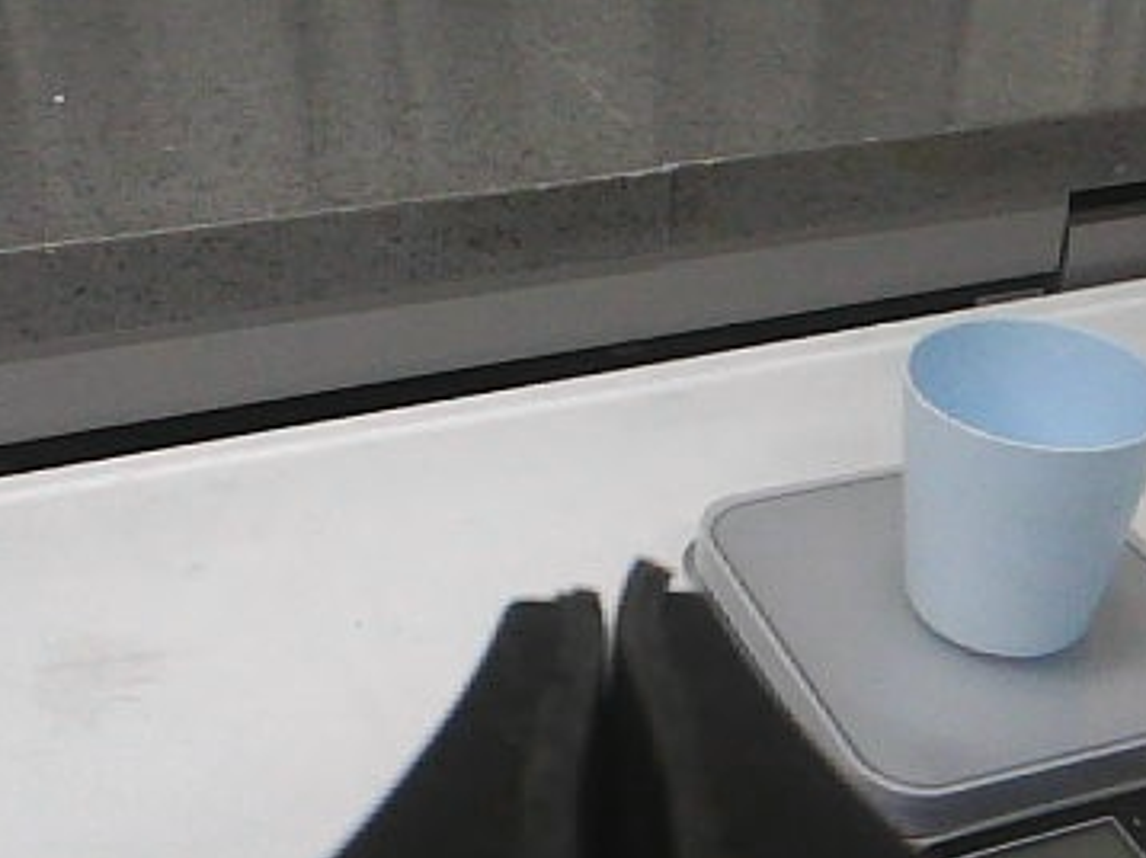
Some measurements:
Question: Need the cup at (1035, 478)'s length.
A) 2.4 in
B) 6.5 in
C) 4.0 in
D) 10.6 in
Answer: C

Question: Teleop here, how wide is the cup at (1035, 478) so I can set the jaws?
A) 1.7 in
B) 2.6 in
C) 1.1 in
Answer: B

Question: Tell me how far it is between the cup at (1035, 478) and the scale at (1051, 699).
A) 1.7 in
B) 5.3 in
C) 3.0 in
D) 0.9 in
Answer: C

